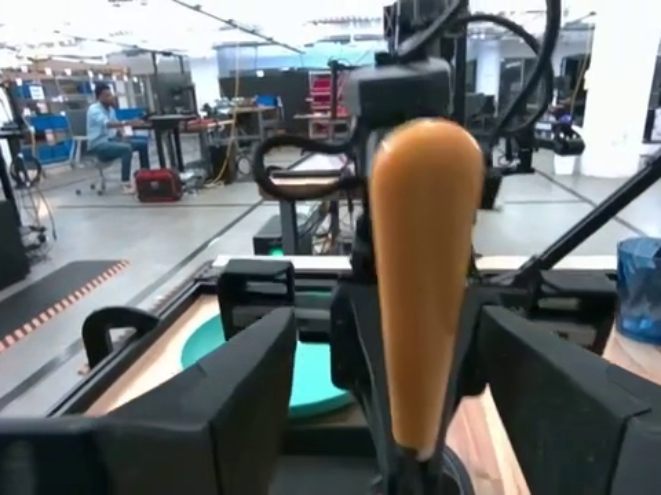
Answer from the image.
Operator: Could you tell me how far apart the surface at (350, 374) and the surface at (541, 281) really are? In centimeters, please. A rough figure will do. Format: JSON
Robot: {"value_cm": 10}
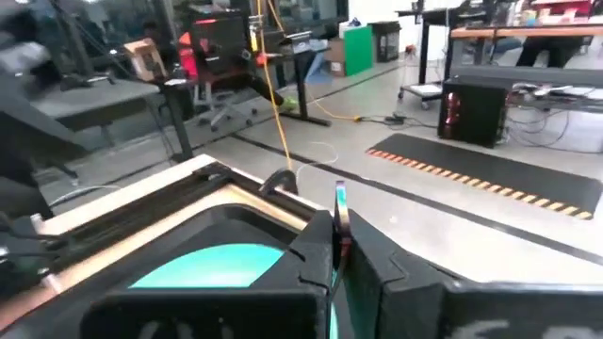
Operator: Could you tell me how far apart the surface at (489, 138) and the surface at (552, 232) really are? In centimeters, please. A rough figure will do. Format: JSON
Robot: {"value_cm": 102}
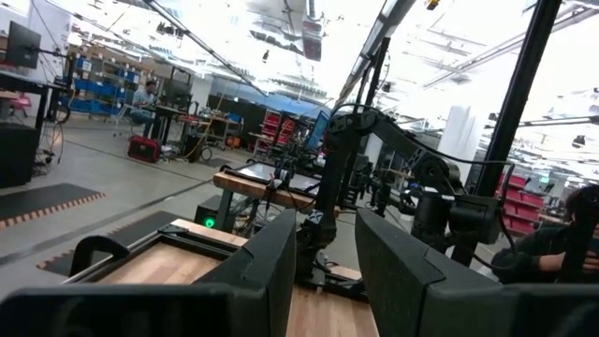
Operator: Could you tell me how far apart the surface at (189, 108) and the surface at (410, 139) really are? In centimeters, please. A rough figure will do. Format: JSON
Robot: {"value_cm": 574}
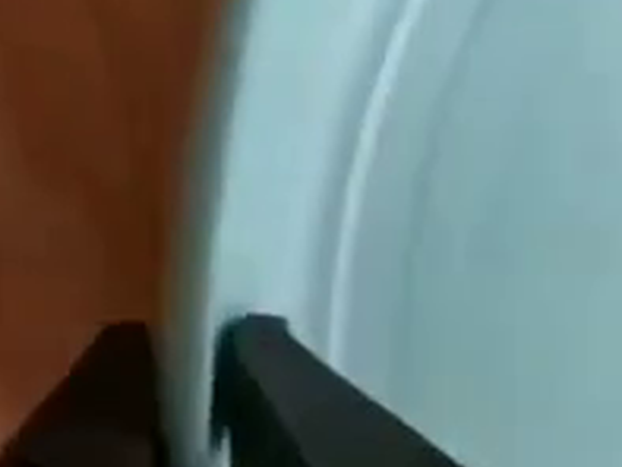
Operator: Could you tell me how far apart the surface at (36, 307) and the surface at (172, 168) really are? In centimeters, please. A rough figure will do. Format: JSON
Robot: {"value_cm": 2}
